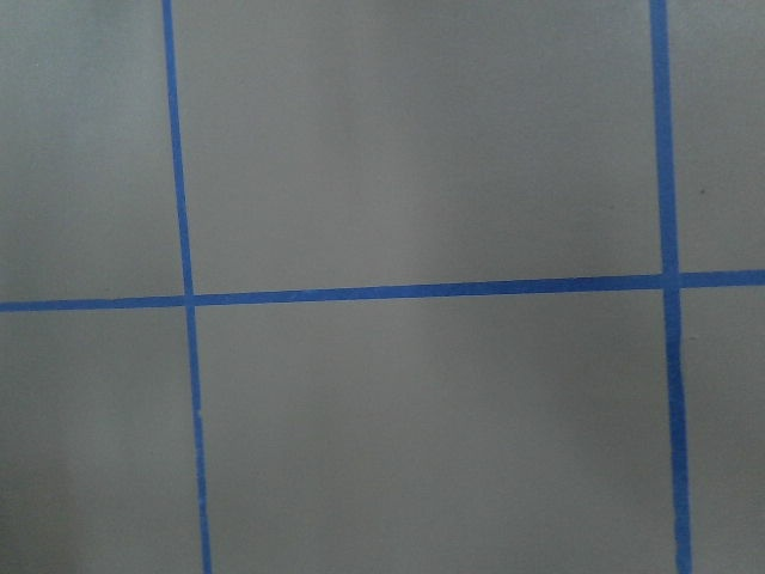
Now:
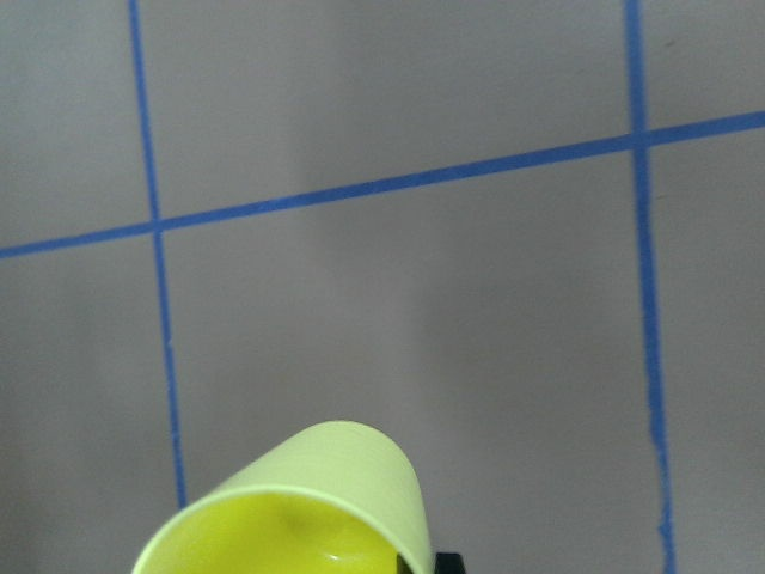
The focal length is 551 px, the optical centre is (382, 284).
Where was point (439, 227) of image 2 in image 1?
[466, 338]
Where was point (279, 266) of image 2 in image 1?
[308, 354]
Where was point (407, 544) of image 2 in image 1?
out of view
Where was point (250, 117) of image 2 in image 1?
[287, 209]
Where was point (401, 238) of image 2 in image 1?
[428, 344]
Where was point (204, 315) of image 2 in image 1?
[233, 391]
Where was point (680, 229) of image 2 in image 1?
[703, 370]
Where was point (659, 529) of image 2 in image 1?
out of view
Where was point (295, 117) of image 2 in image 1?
[332, 215]
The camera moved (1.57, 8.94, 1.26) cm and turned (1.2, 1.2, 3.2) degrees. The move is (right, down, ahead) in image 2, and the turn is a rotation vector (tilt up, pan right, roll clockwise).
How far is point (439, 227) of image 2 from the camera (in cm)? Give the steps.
Same point in image 1: (466, 338)
Lens distortion: small
With the camera's turn undone = (466, 338) rotated by (-1.2, -1.2, -3.2) degrees = (458, 345)
Disparity in y = 345 − 227 = 118 px
Pixels from centre = 345 − 284 = 61 px
Depth = (focal length × move down − pixels from centre × move ahead) / disparity = (551 × 8.94 − 61 × 1.26) / 118 = (4925.94 − 76.86) / 118 = 4849.08 / 118 = 41.1 cm
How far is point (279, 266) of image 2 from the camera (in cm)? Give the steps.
Same point in image 1: (308, 354)
Lens distortion: small
With the camera's turn undone = (308, 354) rotated by (-1.2, -1.2, -3.2) degrees = (300, 370)
Disparity in y = 370 − 266 = 104 px
Pixels from centre = 370 − 284 = 86 px
Depth = (focal length × move down − pixels from centre × move ahead) / disparity = (551 × 8.94 − 86 × 1.26) / 104 = (4925.94 − 108.36) / 104 = 4817.58 / 104 = 46.3 cm
